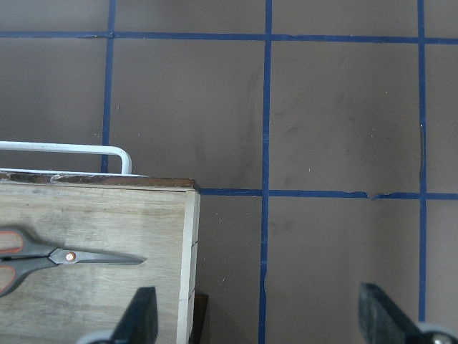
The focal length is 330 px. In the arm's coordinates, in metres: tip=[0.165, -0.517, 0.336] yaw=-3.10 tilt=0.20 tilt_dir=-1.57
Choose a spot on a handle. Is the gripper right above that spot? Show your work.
Handle: pixel (5, 145)
Where the gripper would land: (239, 234)
Offset right in the picture ≈ -0.251 m
Offset up in the picture ≈ 0.111 m
Picture right, in the arm's axes = (cos(yaw), sin(yaw)) = (cos(-3.10), sin(-3.10)) = (-0.999, -0.042)
Picture up, in the arm's axes = (-sin(yaw), cos(yaw)) = (0.042, -0.999)
Move = offset right × picture right + offset up × picture up = -0.251 × (-0.999, -0.042) + 0.111 × (0.042, -0.999) = (0.255, -0.100) m
New position = tip + move = (0.165, -0.517) + (0.255, -0.100) = (0.420, -0.617) m
Distance to move = √(0.255² + (-0.100)²) = 0.274 m
Lined up (within 0.02 m)? 0.274 ≥ 0.02, so no
